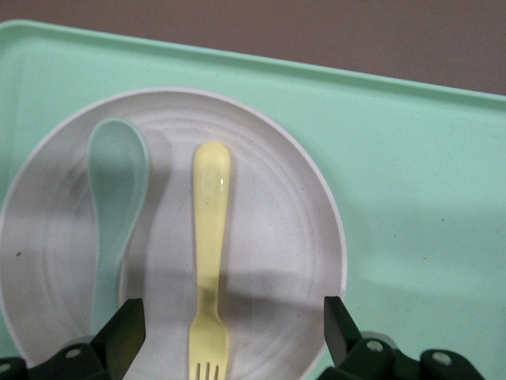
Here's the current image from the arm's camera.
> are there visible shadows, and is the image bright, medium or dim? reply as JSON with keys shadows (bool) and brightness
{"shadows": true, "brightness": "medium"}
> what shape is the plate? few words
round, with a raised rim
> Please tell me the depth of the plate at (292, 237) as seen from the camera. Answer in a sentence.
The plate at (292, 237) lies at roughly 19.2 cm from the camera.
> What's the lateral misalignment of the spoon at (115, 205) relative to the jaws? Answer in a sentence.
The horizontal offset in the image from the tool tip to the spoon at (115, 205) is 6.9 cm left.
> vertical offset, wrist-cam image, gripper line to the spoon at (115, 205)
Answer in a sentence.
For the arm to point straight at the spoon at (115, 205), its up/down shift in the gripper's own frame is 5.0 cm up.
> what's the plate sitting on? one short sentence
The plate is sitting on a mint green tray.
